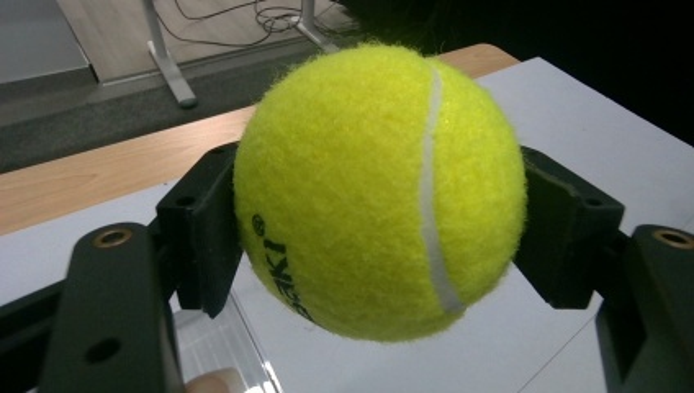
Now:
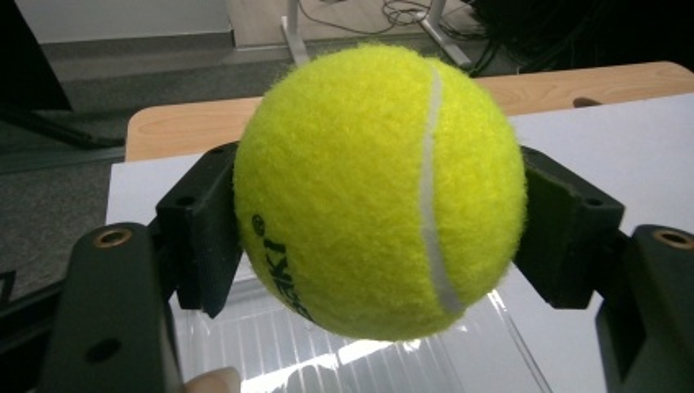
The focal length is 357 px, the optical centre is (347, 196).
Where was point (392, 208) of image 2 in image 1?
moved
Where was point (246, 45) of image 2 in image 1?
[112, 78]
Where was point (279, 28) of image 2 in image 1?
[147, 54]
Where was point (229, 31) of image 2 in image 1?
[88, 67]
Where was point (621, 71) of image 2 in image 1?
[445, 58]
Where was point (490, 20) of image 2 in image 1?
[362, 15]
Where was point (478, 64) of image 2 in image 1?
hidden
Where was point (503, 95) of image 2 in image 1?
hidden
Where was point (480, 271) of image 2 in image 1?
on the gripper
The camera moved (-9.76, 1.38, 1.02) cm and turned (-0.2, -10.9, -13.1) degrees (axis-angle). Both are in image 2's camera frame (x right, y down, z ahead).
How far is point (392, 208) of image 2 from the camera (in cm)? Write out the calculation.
In image 1: it moved, so can't triangulate
Estimated depth ≈ 5.1 cm
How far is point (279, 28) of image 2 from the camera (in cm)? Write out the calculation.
In image 1: (147, 54)
Lens distortion: small
Without the rotation = (147, 54) rotated by (0.2, 10.9, 13.1) degrees = (261, 32)
Shift in x = 261 − 279 = -18 px
Pixels from centre = 261 − 347 = -86 px
Depth = (focal length × move right − pixels from centre × move ahead) / shift = (357 × (-9.76) − (-86) × 1.02) / (-18) = (-3484.32 − (-87.72)) / (-18) = -3396.6 / (-18) = 188.7 cm
